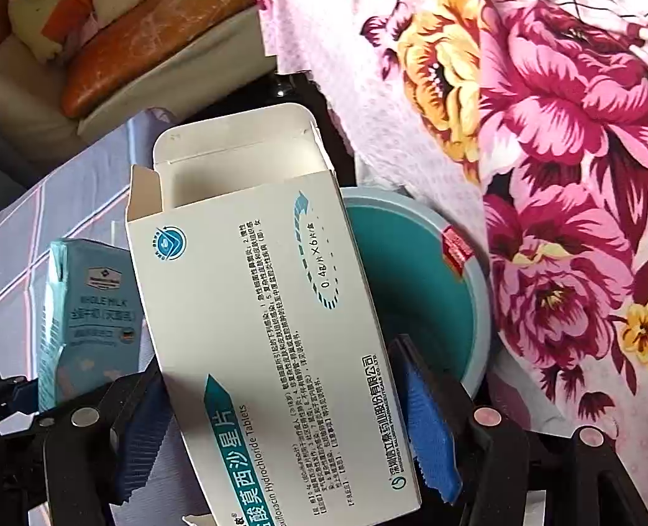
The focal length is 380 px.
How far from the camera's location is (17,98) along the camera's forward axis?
0.702 meters

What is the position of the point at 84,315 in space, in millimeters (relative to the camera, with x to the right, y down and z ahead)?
(-102, 24, 140)

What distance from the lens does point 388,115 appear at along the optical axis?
0.995 ft

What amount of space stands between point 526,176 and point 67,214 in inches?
17.30

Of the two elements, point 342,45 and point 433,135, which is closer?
point 433,135

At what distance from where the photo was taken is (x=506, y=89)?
6.96 inches

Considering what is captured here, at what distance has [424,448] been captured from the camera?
0.086 meters

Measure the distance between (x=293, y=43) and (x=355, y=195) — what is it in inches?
11.17

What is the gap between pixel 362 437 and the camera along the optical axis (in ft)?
0.319

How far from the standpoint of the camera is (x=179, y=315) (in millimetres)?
95

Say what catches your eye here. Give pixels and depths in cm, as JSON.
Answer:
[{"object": "white medicine box", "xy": [269, 343], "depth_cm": 9.7}, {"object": "bin", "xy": [424, 286], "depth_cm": 37.6}]

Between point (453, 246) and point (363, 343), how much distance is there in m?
0.197

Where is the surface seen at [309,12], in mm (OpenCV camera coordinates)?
(-10, -266, 344)

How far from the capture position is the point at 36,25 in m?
0.802

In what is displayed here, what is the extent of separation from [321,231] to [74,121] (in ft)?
3.634

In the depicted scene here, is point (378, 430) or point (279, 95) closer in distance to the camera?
point (378, 430)

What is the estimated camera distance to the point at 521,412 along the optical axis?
0.335 metres

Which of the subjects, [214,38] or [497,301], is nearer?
[497,301]
